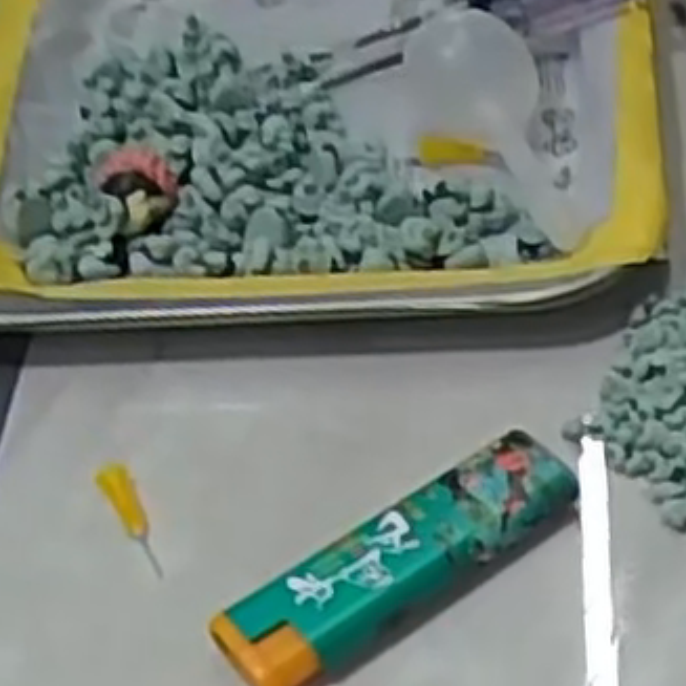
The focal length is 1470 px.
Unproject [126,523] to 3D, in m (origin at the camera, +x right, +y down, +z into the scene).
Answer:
(-0.047, 0.040, 0.332)

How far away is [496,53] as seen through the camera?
40.3cm

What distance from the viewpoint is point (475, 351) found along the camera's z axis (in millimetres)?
358

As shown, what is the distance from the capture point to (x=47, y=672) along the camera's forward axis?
12.12 inches

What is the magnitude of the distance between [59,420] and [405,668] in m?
0.119

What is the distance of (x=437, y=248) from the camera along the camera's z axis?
14.69 inches

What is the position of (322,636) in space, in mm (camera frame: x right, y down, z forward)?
(-4, 58, 290)

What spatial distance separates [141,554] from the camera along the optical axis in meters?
0.326

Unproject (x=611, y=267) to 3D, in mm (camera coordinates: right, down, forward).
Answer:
(63, -18, 347)

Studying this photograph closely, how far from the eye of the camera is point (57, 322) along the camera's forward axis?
1.202 ft

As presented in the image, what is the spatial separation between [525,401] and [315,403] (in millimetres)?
50

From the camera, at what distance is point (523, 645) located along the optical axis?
29.1cm

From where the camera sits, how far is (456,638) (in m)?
0.293

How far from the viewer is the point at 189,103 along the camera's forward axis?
1.445 feet
